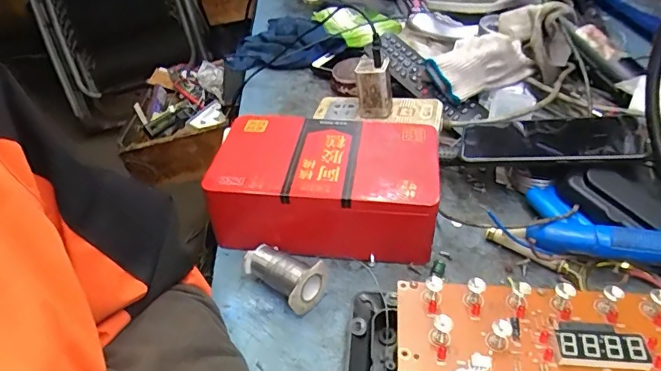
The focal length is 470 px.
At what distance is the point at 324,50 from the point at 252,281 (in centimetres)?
43.2

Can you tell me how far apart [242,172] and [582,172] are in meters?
0.320

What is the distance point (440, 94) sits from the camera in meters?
0.589

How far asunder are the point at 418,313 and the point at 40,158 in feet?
0.792

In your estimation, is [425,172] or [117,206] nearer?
[117,206]

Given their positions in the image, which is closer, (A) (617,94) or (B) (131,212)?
(B) (131,212)

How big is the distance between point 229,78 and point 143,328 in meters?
0.711

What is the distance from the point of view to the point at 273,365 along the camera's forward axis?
356 mm

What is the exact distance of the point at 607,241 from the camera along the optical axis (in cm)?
39.3

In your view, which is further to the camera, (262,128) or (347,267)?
(262,128)

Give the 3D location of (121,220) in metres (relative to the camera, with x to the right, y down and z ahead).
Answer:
(-0.125, 0.021, 0.284)

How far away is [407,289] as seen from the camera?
1.086 ft

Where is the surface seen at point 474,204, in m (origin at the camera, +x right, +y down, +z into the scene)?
(0.151, 0.020, 0.496)

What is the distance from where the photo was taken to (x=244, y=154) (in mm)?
448

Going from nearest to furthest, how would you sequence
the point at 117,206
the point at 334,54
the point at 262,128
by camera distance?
the point at 117,206 → the point at 262,128 → the point at 334,54

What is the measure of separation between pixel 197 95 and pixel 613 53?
28.46 inches

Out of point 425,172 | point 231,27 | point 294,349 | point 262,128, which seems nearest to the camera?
point 294,349

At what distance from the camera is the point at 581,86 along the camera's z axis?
0.585 m

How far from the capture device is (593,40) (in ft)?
2.041

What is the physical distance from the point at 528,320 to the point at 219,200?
0.260 m

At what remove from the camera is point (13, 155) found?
234 millimetres

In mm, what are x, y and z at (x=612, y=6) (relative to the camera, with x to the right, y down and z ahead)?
(468, -297, 787)

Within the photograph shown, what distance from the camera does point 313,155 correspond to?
0.435m
